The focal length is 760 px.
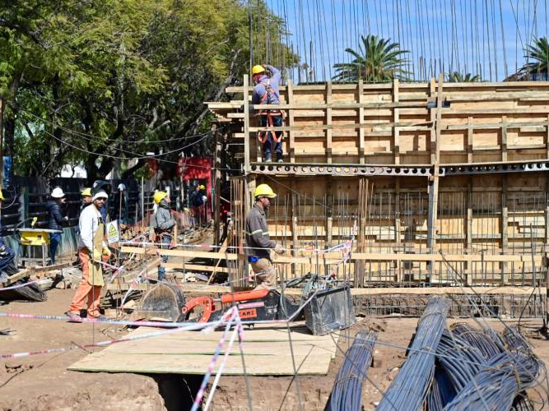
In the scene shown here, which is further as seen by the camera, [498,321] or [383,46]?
[383,46]

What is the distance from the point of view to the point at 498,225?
14.3 metres

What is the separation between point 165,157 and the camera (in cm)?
3581

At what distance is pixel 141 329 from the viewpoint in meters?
10.5

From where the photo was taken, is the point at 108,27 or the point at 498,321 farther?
the point at 108,27

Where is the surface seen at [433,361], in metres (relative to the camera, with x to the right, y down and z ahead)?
(1.75, 1.72, 8.35)

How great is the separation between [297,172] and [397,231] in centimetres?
222

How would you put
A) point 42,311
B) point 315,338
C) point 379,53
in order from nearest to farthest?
1. point 315,338
2. point 42,311
3. point 379,53

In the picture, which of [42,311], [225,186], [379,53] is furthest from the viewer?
[379,53]

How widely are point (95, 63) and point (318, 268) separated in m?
13.5

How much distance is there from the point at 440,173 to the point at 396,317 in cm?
351

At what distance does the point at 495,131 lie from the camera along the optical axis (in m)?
14.2

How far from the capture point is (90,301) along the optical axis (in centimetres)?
1125

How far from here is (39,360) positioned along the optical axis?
8.88m

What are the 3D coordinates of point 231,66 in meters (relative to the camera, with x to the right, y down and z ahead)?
(-2.02, -6.59, 35.70)

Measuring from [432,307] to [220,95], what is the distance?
88.3ft

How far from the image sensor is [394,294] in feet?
41.0

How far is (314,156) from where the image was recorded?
47.0ft

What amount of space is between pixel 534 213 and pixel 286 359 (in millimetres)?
7550

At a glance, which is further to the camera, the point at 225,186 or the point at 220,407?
the point at 225,186

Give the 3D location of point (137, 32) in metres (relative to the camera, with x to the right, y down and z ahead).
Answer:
(-5.08, -6.44, 28.02)

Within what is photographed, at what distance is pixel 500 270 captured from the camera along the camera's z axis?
14.0 meters

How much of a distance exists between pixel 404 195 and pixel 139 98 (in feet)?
57.8
